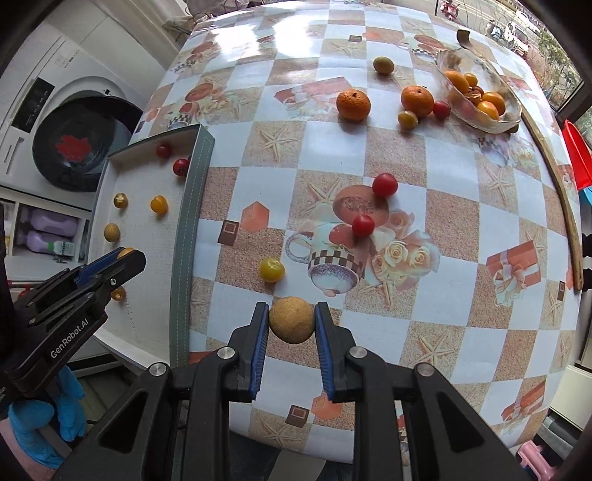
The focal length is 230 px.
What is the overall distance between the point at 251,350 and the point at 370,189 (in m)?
0.182

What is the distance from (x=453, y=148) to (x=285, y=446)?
37.9 centimetres

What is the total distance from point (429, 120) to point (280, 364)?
1.021 feet

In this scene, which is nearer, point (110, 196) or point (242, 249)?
point (242, 249)

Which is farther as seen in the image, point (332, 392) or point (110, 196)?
point (110, 196)

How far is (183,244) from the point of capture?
21.4 cm

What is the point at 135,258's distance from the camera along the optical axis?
150mm

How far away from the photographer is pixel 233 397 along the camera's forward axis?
0.061 m

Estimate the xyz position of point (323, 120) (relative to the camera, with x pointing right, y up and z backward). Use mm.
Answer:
(36, 146, -219)

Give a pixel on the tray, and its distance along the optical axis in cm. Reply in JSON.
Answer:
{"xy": [194, 178], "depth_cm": 22.1}

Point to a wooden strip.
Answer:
(566, 207)

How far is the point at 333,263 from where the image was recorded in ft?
0.669

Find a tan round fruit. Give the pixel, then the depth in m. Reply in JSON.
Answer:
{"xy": [291, 320], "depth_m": 0.107}

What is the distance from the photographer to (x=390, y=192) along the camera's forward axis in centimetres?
18.3

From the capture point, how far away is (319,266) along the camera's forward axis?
207mm

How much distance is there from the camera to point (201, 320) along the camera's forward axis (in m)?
0.229

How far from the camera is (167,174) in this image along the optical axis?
25.7 cm

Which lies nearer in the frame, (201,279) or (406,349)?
(406,349)

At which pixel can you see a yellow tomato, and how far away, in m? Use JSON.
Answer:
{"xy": [271, 269], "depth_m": 0.198}

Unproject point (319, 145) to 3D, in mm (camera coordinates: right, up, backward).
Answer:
(31, 112, -217)

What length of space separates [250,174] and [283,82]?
0.142m
